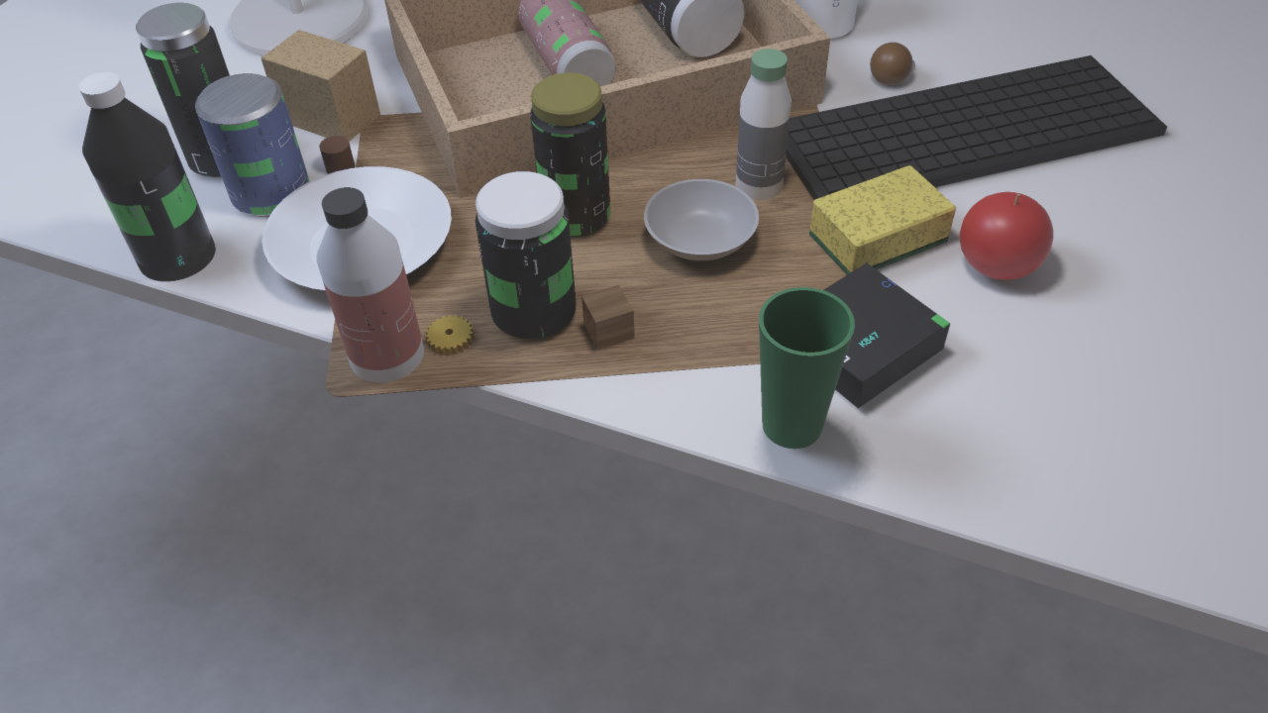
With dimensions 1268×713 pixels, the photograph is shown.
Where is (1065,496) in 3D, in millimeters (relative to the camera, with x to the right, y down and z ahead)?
(309, 101, 782)

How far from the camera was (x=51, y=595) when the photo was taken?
1726 millimetres

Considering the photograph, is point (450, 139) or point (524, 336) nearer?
point (524, 336)

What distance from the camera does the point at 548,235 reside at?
0.820 m

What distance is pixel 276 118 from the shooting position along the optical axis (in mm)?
949

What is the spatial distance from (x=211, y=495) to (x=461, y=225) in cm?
108.2

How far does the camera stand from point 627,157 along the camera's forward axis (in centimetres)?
105.3

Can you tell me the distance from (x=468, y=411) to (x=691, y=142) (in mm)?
1008

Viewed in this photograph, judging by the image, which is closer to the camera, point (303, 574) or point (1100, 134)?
point (1100, 134)

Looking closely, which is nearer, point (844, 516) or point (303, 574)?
point (844, 516)

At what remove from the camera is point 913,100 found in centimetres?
107.7

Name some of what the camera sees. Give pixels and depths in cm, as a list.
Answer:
- box [884,334]: 84.8 cm
- gear [449,335]: 89.0 cm

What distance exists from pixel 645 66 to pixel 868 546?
932 mm

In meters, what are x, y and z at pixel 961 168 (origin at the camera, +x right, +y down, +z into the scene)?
(0.303, -0.174, 1.009)

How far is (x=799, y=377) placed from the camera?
744mm

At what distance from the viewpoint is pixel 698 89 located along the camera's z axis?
3.392 ft

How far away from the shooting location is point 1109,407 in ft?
2.741

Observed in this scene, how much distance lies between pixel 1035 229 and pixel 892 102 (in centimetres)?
25.3
